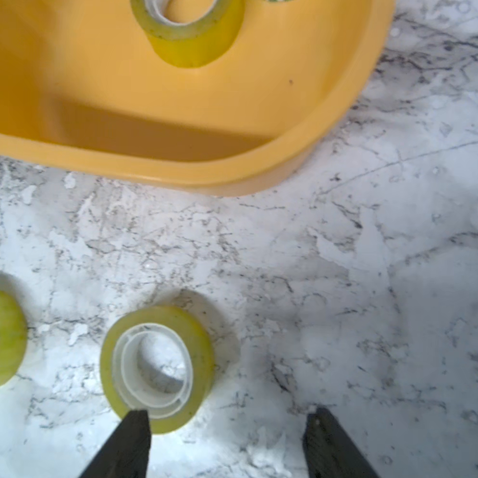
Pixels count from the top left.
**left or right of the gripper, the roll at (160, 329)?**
Should be left.

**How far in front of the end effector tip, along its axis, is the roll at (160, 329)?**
Around 0.046 m to go.

